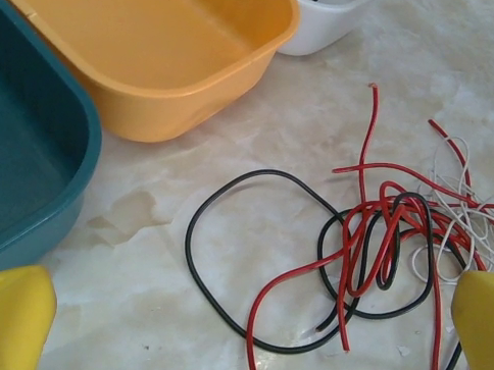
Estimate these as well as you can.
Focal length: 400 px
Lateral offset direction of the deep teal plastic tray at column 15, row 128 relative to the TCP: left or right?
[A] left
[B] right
A
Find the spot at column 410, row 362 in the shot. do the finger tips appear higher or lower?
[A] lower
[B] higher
B
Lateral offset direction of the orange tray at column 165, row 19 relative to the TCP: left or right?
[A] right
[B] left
B
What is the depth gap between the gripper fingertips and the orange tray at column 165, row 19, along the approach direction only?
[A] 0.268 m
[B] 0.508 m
A
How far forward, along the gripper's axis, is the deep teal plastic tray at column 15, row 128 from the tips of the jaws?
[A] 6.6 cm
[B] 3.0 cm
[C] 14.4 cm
C
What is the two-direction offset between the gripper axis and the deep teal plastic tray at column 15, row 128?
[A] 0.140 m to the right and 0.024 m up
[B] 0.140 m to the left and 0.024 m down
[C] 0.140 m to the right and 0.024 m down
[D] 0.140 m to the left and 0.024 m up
B
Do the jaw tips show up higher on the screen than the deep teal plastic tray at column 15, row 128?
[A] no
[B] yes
A
